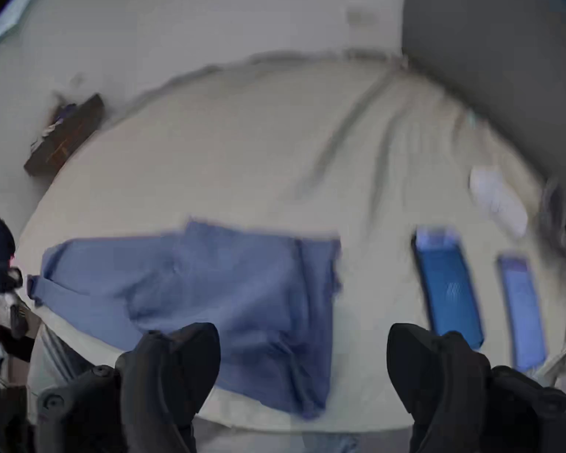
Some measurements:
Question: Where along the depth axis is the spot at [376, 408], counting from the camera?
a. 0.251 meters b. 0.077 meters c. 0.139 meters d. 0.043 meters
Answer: c. 0.139 meters

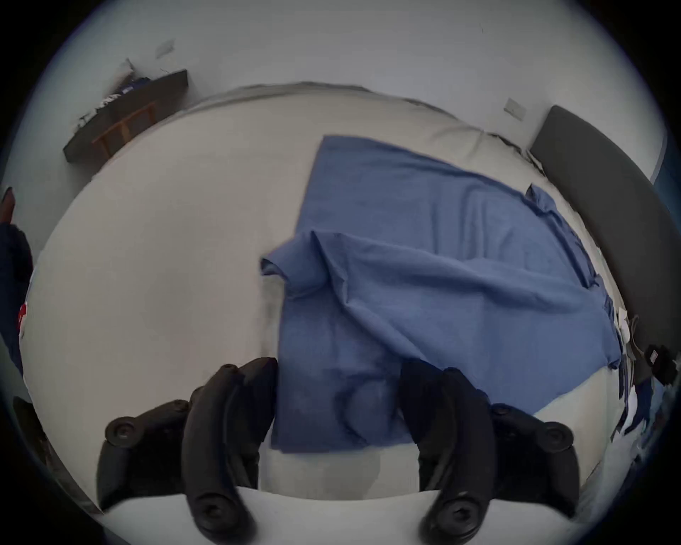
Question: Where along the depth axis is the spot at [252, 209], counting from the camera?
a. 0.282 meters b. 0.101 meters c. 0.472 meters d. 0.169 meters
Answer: d. 0.169 meters

